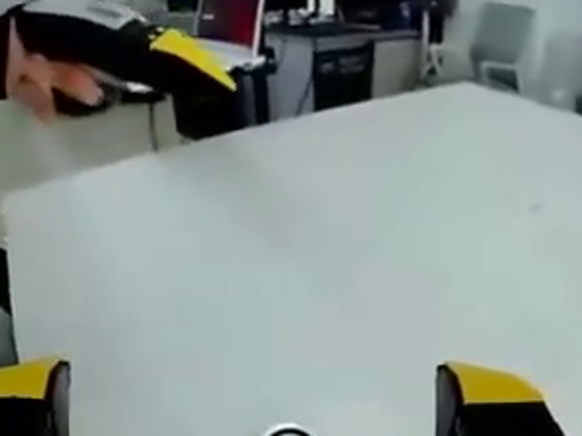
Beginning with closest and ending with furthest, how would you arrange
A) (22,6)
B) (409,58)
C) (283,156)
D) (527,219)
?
(22,6), (527,219), (283,156), (409,58)

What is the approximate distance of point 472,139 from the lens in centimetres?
70.5

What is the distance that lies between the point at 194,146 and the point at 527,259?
52.8 cm

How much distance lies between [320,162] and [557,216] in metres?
0.35

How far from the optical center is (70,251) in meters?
0.41

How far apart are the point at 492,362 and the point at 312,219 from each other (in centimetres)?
25.6

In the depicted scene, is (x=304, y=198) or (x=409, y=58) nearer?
(x=304, y=198)

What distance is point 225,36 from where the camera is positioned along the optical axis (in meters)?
0.81

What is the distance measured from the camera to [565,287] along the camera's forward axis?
13.89 inches

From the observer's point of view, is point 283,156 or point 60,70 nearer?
point 60,70

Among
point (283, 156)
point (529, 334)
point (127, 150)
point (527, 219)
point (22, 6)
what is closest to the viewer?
point (22, 6)

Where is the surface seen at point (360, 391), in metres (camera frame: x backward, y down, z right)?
(-0.277, 0.124, 0.050)

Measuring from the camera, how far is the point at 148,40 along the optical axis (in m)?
0.18

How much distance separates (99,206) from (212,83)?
38.1 cm

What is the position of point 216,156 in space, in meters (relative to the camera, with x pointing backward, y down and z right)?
(-0.634, -0.094, -0.116)

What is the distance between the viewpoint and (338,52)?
7.112ft

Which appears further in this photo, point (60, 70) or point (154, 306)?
point (154, 306)

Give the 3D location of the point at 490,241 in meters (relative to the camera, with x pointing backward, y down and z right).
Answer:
(-0.429, 0.032, 0.222)

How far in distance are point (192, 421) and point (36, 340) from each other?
15.7cm

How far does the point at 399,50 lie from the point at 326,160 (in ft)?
6.67

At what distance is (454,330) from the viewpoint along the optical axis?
0.32 meters

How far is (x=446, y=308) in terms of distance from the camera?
346 mm

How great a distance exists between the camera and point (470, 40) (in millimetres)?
2177
